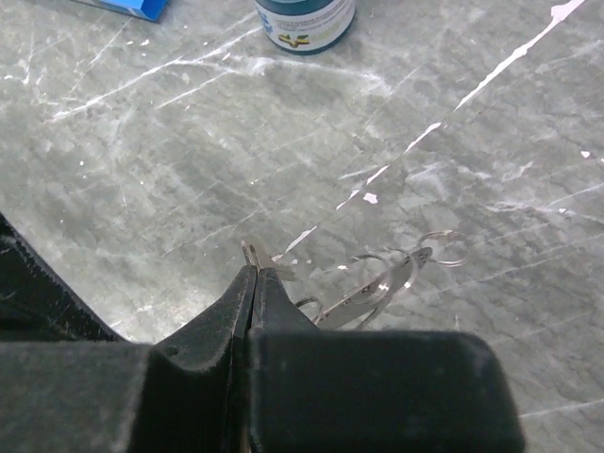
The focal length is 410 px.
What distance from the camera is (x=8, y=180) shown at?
0.975 feet

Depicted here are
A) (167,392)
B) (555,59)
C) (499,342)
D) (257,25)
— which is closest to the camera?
(167,392)

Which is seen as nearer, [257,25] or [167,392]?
[167,392]

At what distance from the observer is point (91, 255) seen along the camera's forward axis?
0.904ft

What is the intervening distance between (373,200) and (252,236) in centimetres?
7.8

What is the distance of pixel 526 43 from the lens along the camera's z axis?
25.6 cm

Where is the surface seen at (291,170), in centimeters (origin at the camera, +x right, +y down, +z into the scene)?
(-0.7, -3.6, 26.4)

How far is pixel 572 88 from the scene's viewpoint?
9.75 inches

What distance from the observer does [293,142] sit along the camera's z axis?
267mm

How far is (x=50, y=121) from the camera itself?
30.0cm

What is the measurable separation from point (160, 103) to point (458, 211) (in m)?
0.213

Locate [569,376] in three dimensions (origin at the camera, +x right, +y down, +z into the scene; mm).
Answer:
(140, 78, 222)

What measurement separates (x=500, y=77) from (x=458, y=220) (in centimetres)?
9.3

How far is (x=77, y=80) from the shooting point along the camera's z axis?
30.3 centimetres

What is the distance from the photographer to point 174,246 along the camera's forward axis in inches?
10.52

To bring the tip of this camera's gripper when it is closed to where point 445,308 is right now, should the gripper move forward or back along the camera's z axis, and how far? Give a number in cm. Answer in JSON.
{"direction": "forward", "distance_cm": 8.8}

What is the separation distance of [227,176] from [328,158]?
0.221ft

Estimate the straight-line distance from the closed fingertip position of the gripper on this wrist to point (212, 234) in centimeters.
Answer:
12.5

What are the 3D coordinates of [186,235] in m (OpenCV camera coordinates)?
(-0.077, 0.006, 0.267)

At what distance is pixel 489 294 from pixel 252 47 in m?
0.220

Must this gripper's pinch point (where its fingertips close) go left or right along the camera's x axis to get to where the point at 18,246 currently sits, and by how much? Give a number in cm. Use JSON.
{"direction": "left", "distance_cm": 5.0}

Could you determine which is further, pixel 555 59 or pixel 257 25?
pixel 257 25

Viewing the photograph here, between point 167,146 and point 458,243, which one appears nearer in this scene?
point 458,243

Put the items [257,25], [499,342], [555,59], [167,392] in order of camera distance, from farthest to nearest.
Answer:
[257,25] > [555,59] > [499,342] > [167,392]

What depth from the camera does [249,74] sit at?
281 mm

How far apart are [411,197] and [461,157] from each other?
0.124ft

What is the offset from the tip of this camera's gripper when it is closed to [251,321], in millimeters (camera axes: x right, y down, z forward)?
(4, 4, -56)
